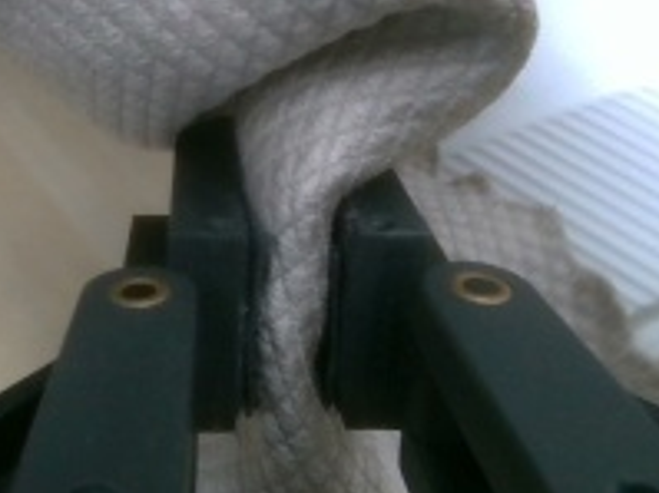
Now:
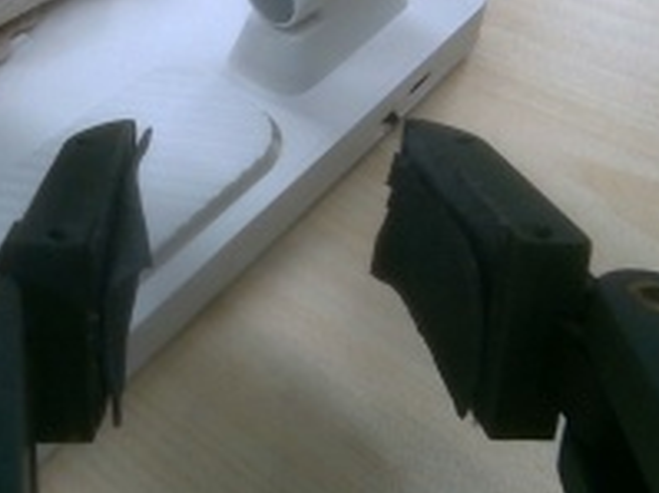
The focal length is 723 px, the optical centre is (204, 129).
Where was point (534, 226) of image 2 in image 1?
on the gripper
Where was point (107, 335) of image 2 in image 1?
on the gripper
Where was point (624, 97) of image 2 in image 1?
out of view
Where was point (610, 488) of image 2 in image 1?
on the gripper
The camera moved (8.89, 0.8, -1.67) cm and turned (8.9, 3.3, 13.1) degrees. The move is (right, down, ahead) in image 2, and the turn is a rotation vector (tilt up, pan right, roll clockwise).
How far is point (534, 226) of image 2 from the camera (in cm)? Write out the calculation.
Match in image 1: it moves with the camera, so can't triangulate
Depth: about 7.0 cm
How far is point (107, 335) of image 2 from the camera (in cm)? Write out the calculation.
Match in image 1: it moves with the camera, so can't triangulate
Depth: about 7.2 cm
